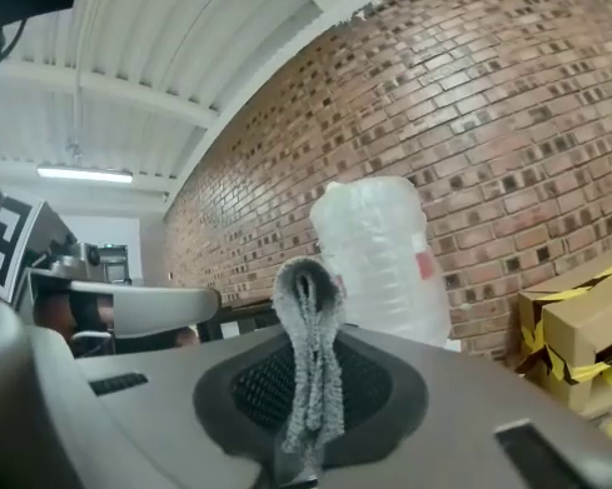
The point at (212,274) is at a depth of 1.6 m.
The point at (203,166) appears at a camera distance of 1.7 m.
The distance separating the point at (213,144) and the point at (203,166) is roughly 0.3 m.
